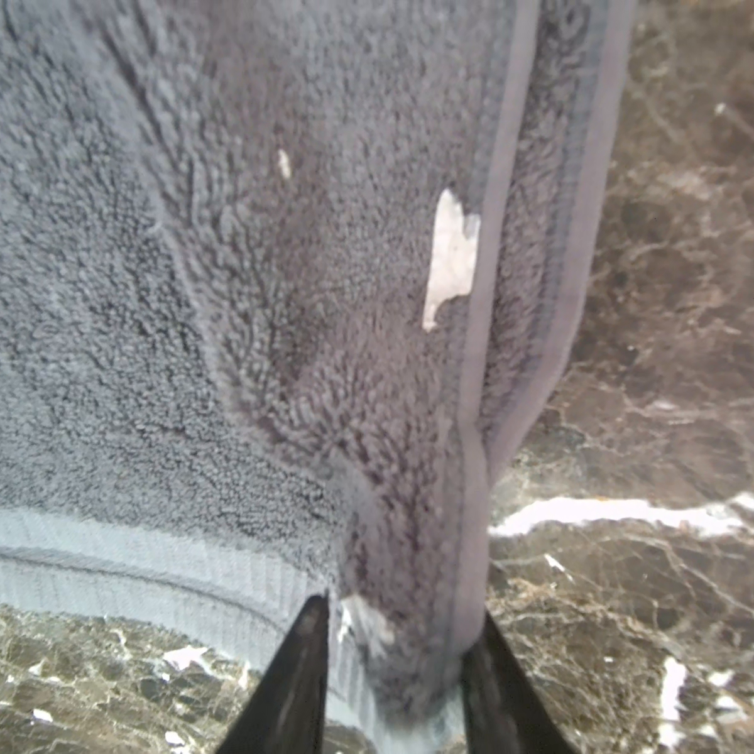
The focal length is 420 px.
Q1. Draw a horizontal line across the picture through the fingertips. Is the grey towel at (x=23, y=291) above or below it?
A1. above

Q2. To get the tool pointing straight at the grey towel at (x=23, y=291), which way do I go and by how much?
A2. left by 7.8 cm, up by 6.2 cm

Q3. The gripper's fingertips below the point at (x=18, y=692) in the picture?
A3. no

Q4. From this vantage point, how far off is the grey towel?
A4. 9.1 cm

